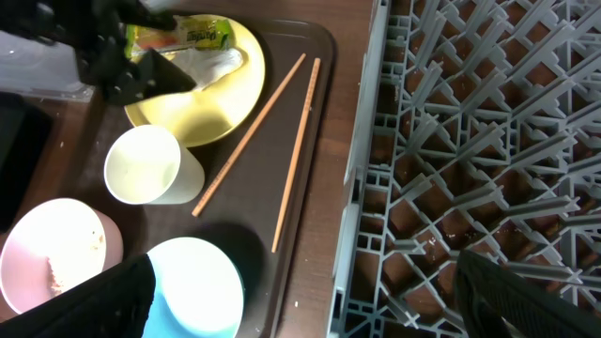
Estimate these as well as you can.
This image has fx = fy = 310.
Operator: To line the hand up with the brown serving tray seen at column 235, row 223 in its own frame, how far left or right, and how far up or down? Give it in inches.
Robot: left: 2.8 in, down: 5.1 in
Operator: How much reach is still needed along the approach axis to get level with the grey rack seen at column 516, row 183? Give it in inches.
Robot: 8.2 in
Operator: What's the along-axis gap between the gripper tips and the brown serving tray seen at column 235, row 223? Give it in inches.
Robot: 8.4 in
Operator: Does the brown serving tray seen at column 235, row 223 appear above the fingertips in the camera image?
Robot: yep
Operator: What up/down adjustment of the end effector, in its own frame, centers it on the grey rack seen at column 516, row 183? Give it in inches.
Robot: down: 2.9 in
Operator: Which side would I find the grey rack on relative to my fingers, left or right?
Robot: right
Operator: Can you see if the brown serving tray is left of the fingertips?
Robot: yep
